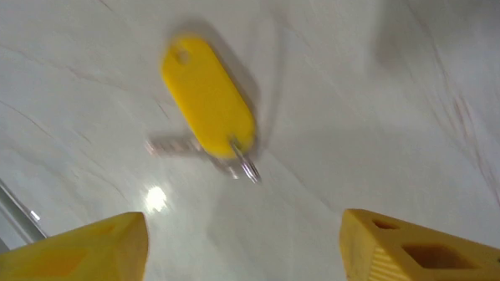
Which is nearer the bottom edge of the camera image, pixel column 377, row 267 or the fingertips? pixel column 377, row 267
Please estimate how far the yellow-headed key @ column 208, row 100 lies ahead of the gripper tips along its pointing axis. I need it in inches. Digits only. 1.6
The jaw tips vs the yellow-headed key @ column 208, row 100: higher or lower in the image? lower
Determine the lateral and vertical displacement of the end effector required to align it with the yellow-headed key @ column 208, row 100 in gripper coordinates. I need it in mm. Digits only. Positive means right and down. -12, -21
